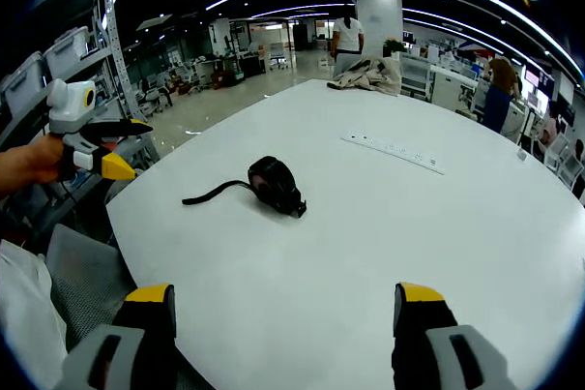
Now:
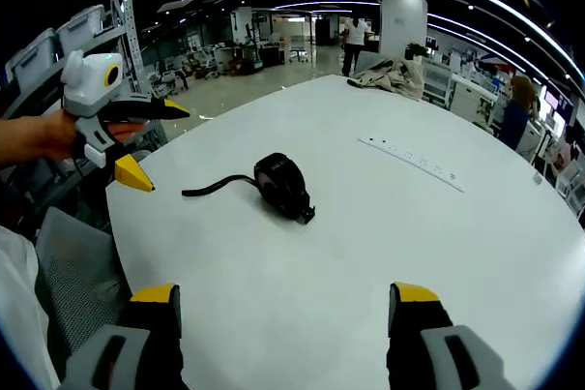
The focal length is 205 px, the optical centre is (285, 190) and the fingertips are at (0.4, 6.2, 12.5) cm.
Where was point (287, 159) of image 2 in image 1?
[277, 160]
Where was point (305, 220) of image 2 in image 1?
[298, 214]
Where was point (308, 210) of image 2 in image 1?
[300, 204]
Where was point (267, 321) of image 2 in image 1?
[267, 318]
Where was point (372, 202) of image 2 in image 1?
[359, 194]
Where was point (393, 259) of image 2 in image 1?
[385, 248]
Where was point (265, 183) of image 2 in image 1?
[259, 184]
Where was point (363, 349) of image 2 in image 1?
[365, 341]
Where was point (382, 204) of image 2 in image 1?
[368, 195]
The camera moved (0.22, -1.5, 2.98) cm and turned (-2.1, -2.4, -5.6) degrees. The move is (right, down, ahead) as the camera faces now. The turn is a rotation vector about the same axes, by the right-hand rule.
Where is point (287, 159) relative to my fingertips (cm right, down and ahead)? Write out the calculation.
Same point in image 1: (277, 160)
Lens distortion: small
With the camera's turn undone = (277, 160) rotated by (2.1, 2.4, 5.6) degrees = (289, 152)
Shift in y = 152 - 159 = -7 px, too small to triangulate
Depth ≈ 29.8 cm
Right of the camera = (x - centre x) · depth / focal length = (287 - 285) · 29.8 / 205 = 0.3 cm
Down from the camera = (y - centre y) · depth / focal length = (159 - 190) · 29.8 / 205 = -4.5 cm
From the fingertips = (right, down, depth) - fingertips = (0.3, -4.5, 29.8) - (0.4, 6.2, 12.5) = (-0.1, -10.7, 17.3) cm
Is that point where the fingertips would close? no
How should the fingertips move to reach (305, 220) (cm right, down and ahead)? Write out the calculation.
Same point in image 1: (298, 214)
Lens distortion: small
With the camera's turn undone = (298, 214) rotated by (2.1, 2.4, 5.6) degrees = (305, 208)
Shift in y = 208 - 220 = -12 px
Pixels from centre = 208 - 190 = 18 px
Depth = (focal length · move down - pixels from centre · move ahead) / shift = (205 · (-1.5) - 18 · 2.98) / (-12) = (-307.5 - 53.64) / (-12) = -361.14 / (-12) = 30.1 cm
Right of the camera = (x - centre x) · depth / focal length = (305 - 285) · 30.1 / 205 = 2.9 cm
Down from the camera = (y - centre y) · depth / focal length = (220 - 190) · 30.1 / 205 = 4.4 cm
From the fingertips = (right, down, depth) - fingertips = (2.9, 4.4, 30.1) - (0.4, 6.2, 12.5) = (2.5, -1.8, 17.6) cm
Is that point where the fingertips would close? no
